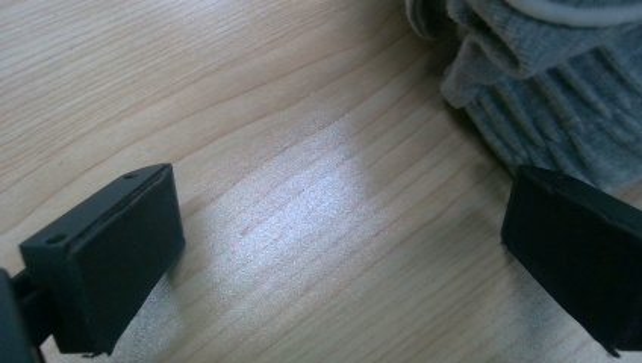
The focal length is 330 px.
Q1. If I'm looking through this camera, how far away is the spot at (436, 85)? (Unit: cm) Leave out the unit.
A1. 12.0

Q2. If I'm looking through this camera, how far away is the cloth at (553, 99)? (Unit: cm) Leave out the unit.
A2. 8.2

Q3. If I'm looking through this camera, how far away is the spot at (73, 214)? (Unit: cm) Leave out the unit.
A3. 6.2

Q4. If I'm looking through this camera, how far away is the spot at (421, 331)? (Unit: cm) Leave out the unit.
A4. 8.9

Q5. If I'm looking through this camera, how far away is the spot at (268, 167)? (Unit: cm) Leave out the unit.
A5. 10.7

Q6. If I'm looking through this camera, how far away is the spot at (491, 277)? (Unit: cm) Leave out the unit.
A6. 9.5

